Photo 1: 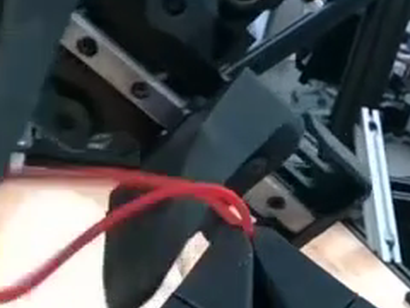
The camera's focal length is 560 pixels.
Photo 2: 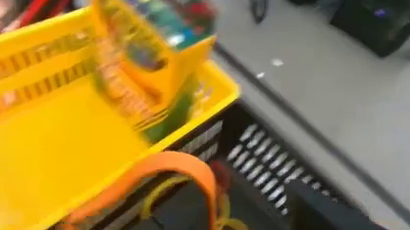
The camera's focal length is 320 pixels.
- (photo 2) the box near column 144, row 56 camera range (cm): 18
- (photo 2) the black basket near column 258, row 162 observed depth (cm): 22
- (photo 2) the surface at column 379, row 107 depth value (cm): 177
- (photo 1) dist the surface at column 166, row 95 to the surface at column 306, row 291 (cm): 10
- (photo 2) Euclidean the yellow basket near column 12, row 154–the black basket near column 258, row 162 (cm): 16
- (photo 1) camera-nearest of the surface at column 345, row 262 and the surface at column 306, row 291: surface at column 306, row 291
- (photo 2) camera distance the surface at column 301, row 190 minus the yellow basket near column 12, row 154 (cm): -12
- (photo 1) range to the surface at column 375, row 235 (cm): 50
